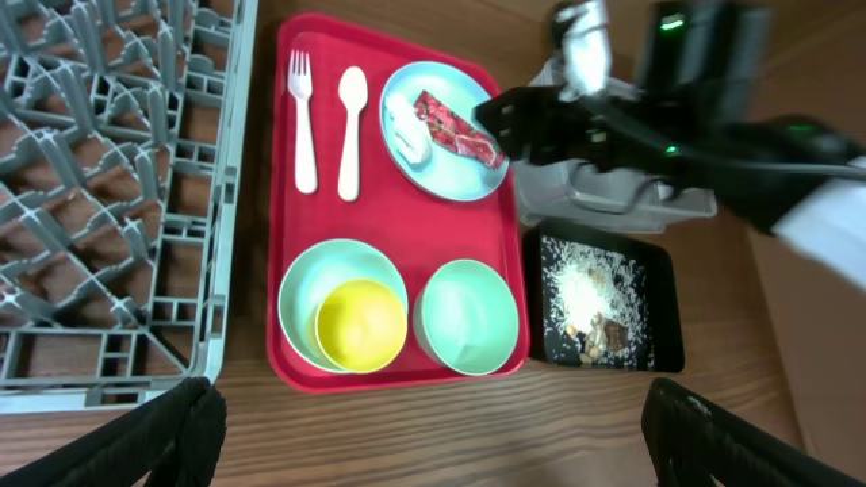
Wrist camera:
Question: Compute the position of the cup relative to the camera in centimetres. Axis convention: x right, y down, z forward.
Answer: (-5.9, 6.5, 35.6)

